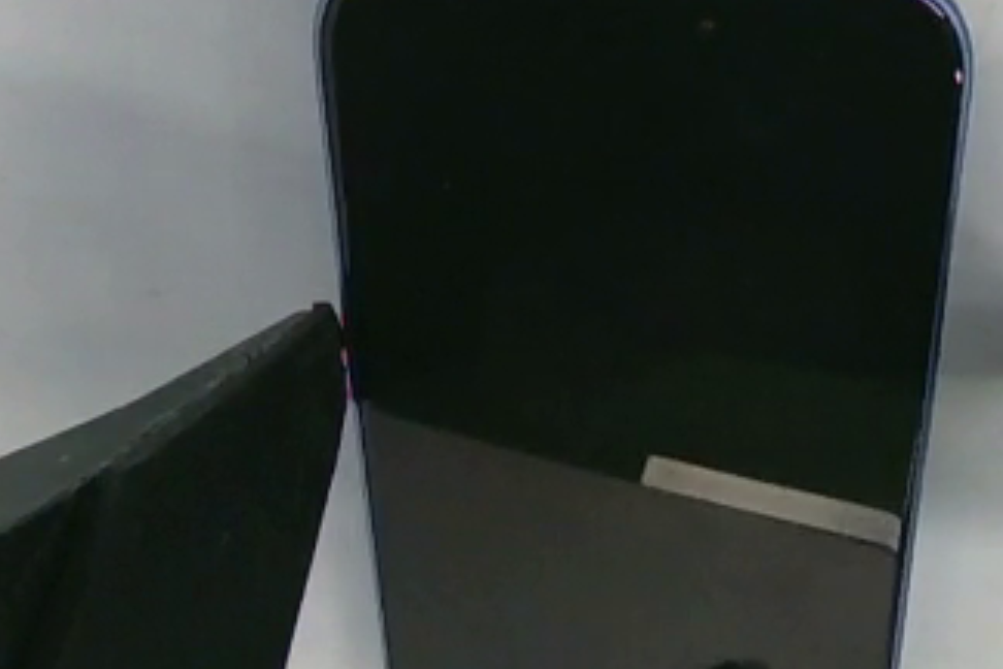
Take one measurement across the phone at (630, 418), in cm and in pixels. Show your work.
Physical size ~ 7.2 cm
Edges: (359, 409), (925, 429)
Size in pixels = sqrt((925 - 359)**2 + (429 - 409)**2) = 566 px
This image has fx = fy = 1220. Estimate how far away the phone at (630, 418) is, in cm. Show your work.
Depth = focal length * physical size / size in pixels = 1220 * 7.2 / 566 = 15.5 cm
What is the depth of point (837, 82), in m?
0.135
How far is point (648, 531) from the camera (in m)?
0.161
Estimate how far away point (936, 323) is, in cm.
14.7
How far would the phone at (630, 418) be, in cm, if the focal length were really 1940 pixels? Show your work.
Depth = focal length * physical size / size in pixels = 1940 * 7.2 / 566 = 24.7 cm
